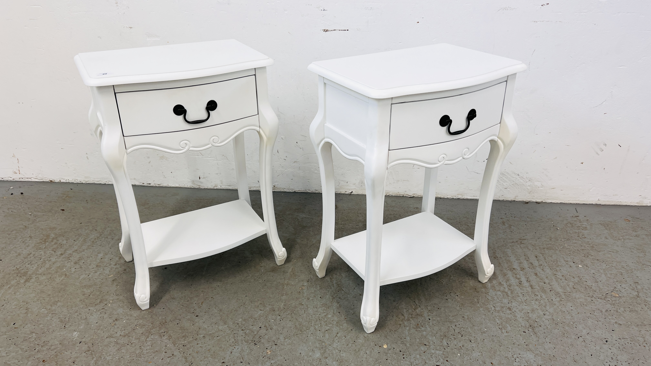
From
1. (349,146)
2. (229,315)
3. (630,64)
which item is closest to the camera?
(349,146)

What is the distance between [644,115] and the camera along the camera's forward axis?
2.19 metres

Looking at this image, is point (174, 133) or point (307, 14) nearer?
point (174, 133)

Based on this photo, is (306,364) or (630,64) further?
(630,64)

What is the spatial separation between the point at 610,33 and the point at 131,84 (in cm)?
211

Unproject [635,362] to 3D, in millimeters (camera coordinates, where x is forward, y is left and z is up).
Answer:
(1452, -1050, -607)

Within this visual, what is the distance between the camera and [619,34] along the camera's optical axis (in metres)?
2.03

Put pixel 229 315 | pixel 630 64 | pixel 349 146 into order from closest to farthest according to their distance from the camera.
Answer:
pixel 349 146, pixel 229 315, pixel 630 64

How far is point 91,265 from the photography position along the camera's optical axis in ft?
6.33

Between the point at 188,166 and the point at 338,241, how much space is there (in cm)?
124

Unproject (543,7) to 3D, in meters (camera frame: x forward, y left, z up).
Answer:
(2.01, -1.02, 0.82)

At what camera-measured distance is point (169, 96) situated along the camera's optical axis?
1.40m

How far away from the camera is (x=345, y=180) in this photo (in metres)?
2.51

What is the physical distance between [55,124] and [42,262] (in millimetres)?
955

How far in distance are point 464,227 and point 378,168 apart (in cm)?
115

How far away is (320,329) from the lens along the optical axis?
5.22ft

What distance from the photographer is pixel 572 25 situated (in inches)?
79.7

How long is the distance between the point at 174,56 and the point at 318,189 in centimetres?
122

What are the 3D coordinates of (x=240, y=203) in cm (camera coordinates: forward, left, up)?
(204, 41, -10)

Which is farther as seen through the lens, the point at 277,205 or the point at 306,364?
the point at 277,205

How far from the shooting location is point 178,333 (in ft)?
5.17

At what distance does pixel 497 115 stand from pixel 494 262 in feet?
2.61

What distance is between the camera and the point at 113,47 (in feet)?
7.46
